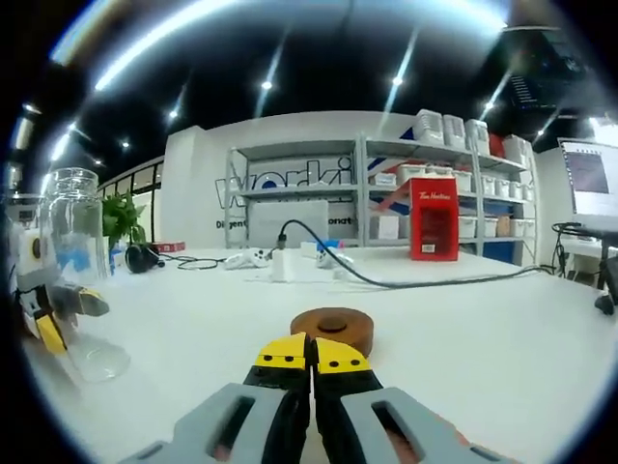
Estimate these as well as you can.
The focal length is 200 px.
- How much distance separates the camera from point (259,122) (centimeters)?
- 260.0 cm
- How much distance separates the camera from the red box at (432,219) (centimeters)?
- 56.7 cm
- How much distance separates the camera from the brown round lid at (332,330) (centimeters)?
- 16.1 cm
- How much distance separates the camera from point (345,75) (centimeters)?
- 194.7 cm
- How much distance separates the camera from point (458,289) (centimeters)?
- 29.9 cm
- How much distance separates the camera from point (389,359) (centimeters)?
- 15.1 cm
